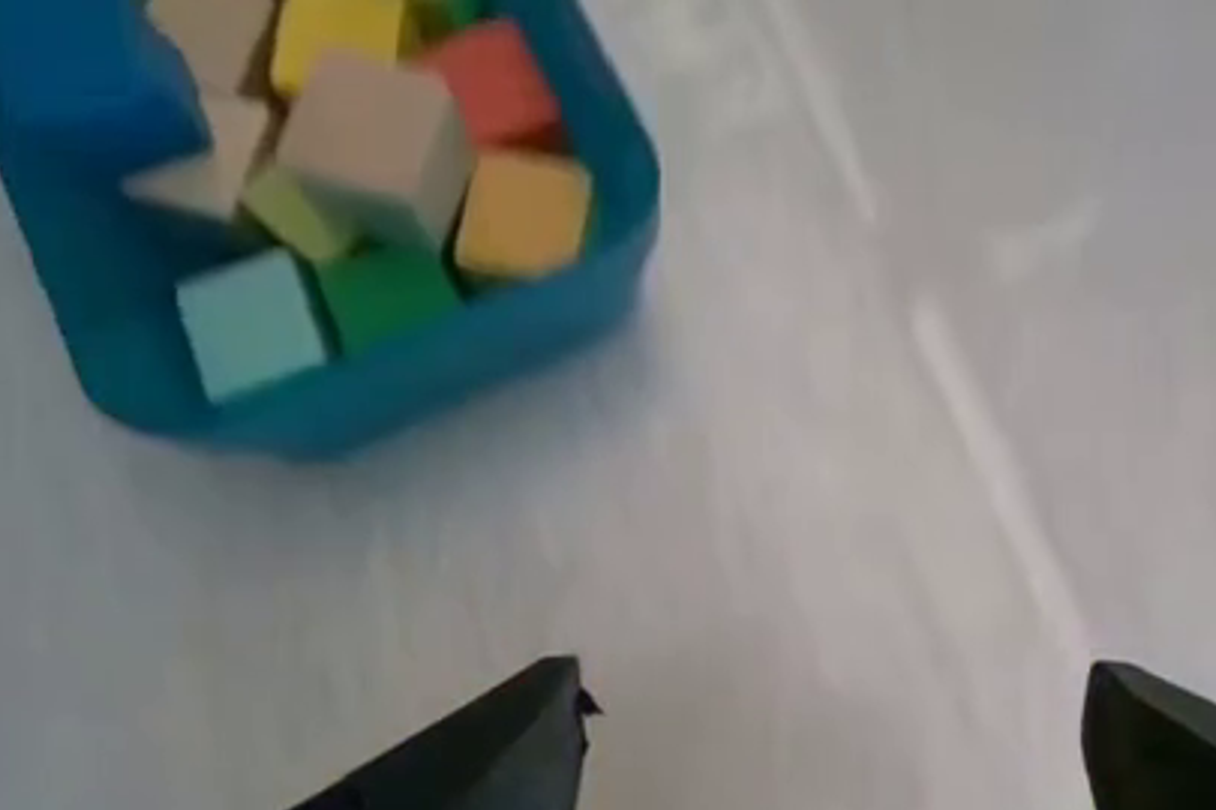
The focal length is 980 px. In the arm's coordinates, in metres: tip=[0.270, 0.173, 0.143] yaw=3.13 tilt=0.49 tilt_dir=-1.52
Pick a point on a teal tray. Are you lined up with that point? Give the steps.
Teal tray: at (514, 301)
Going straight down, the gripper lands at: (809, 682)
Offset right in the image ≈ -0.064 m
Offset up in the image ≈ 0.081 m
Image right, in the arm's axes = (cos(yaw), sin(yaw)) = (cos(3.13), sin(3.13)) = (-1.000, 0.012)
Image up, in the arm's axes = (-sin(yaw), cos(yaw)) = (-0.012, -1.000)
Move = offset right × image right + offset up × image up = -0.064 × (-1.000, 0.012) + 0.081 × (-0.012, -1.000) = (0.063, -0.082) m
Target = tip + move = (0.270, 0.173) + (0.063, -0.082) = (0.333, 0.091) m
Length of the move = √(0.063² + (-0.082)²) = 0.103 m
Lined up (within 0.02 m)? 0.103 ≥ 0.02, so no
